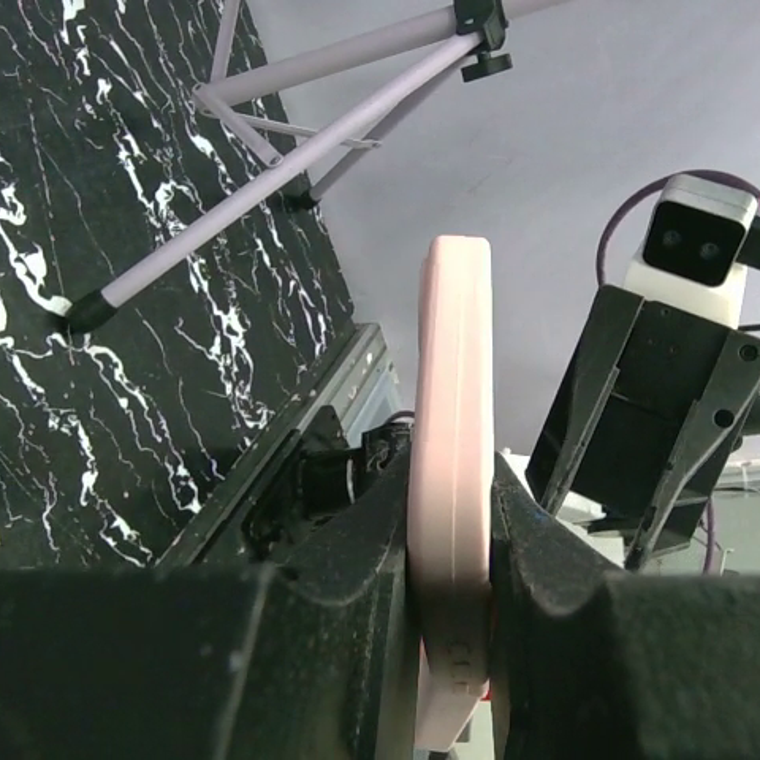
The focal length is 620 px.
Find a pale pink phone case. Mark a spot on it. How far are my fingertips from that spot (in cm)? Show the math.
Where the fingertips would meet: at (453, 460), depth: about 14.9 cm
Pale pink phone case: at (453, 412), depth: about 10.3 cm
Ahead = object depth - fingertip depth = 10.3 - 14.9 = -4.6 cm
Right of the fingertips: about 0.1 cm
Down from the fingertips: about -1.4 cm
Straight-line distance = sqrt(ahead^2 + right^2 + down^2) = sqrt((-4.6)^2 + 0.1^2 + (-1.4)^2) = 4.8 cm
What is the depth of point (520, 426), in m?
0.90
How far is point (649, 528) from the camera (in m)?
0.23
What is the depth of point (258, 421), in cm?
55.1
